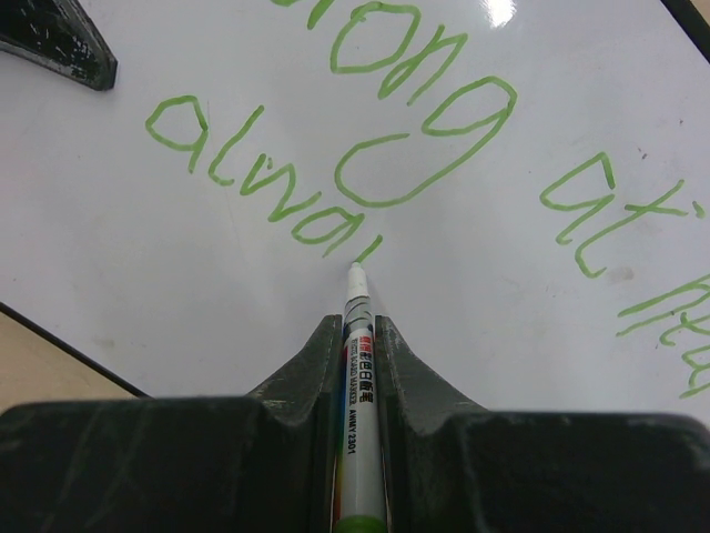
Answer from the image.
| distance from camera to the green marker at (357, 366) (inches) | 4.7 |
| shallower of point (534, 430) and point (366, 369) | point (534, 430) |
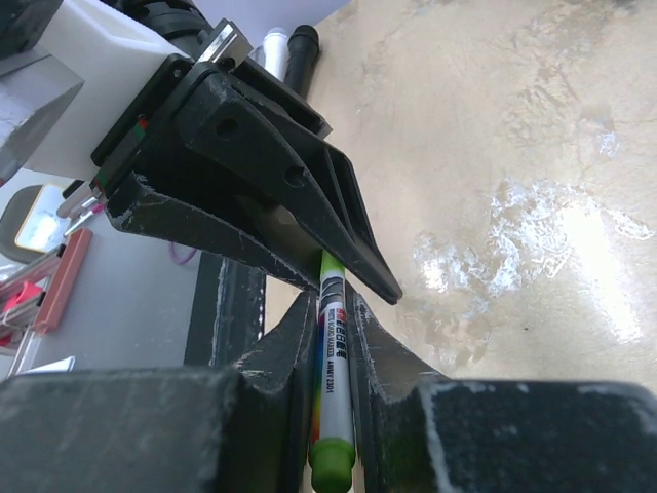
| distance from camera to the marker at (333, 359) (inches) | 4.2 |
| shallower of point (20, 148) and point (573, 301) | point (20, 148) |
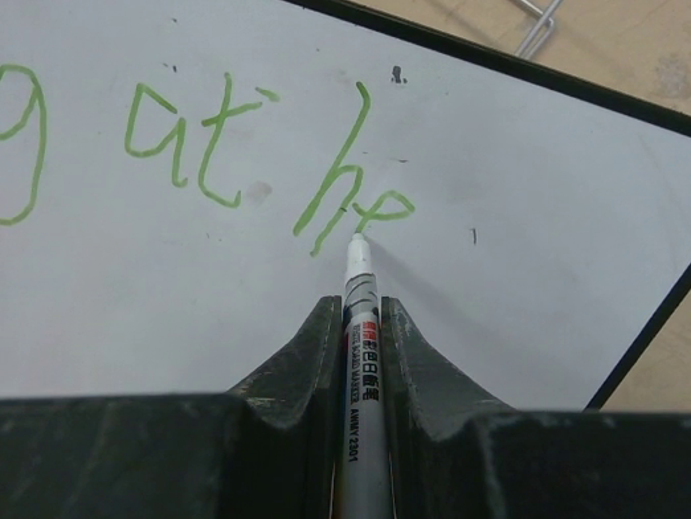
| distance from camera to point (138, 39) (inches) | 6.9 |
| shallower of the board at (134, 293) and the white marker at (360, 319) | white marker |
